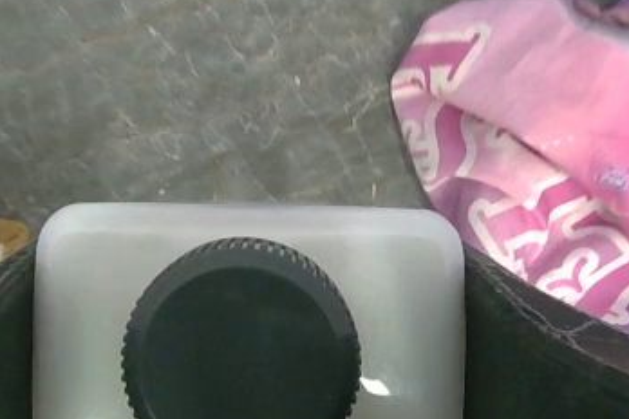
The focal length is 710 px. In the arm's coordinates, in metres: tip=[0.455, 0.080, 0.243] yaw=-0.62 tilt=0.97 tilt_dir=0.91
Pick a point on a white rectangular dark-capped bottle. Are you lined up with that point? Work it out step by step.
White rectangular dark-capped bottle: pixel (246, 347)
Spot straight below the gripper: (247, 258)
Offset right in the image: about -0.002 m
Offset up in the image: about -0.011 m
Image right, in the arm's axes = (cos(yaw), sin(yaw)) = (cos(-0.62), sin(-0.62)) = (0.814, -0.581)
Image up, in the arm's axes = (-sin(yaw), cos(yaw)) = (0.581, 0.814)
Move = offset right * image right + offset up * image up = -0.002 * (0.814, -0.581) + (-0.011) * (0.581, 0.814) = (-0.008, -0.008) m
Goal = tip + move = (0.455, 0.080) + (-0.008, -0.008) = (0.447, 0.072) m
Distance to move = sqrt((-0.008)^2 + (-0.008)^2) = 0.011 m
Lined up (within 0.02 m)? 0.011 < 0.02, so yes
